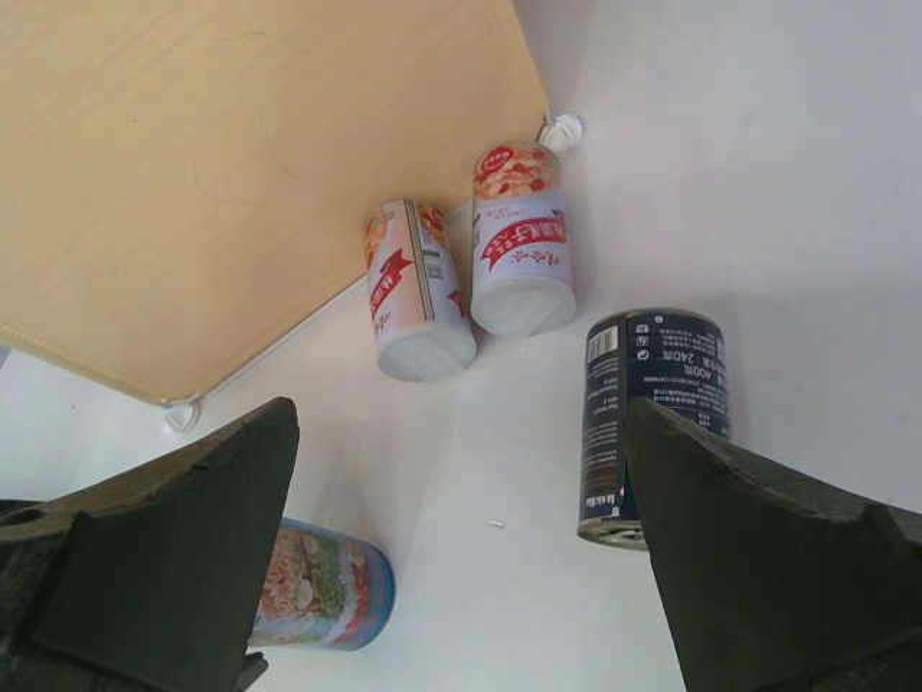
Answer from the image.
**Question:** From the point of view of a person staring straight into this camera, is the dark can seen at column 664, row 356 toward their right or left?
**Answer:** left

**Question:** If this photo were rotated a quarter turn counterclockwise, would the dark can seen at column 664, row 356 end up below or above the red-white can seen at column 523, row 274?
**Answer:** above

